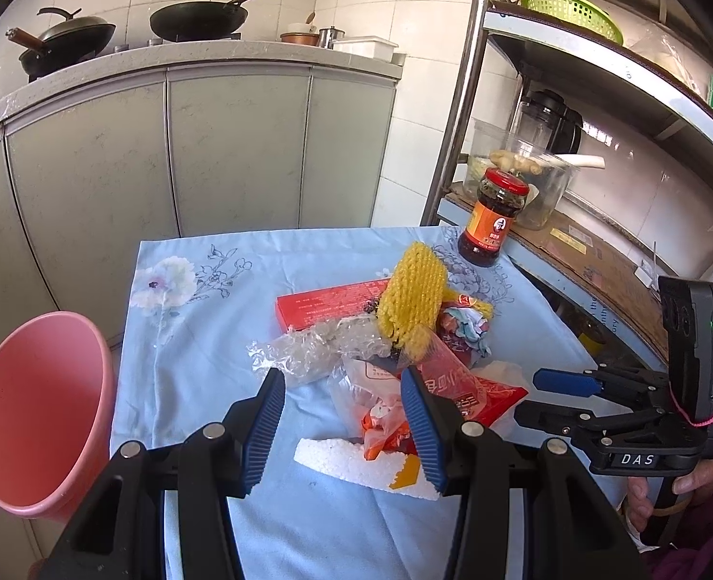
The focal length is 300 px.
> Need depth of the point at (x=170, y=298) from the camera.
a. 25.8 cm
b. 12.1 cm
a. 25.8 cm
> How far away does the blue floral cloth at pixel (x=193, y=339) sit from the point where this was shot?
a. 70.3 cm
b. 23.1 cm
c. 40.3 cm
b. 23.1 cm
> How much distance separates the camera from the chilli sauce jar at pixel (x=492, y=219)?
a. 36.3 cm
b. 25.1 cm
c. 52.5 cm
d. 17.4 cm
a. 36.3 cm
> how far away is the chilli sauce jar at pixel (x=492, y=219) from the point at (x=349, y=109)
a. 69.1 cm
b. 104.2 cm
a. 69.1 cm
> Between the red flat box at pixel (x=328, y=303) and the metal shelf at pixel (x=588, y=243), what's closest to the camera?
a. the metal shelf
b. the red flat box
b. the red flat box
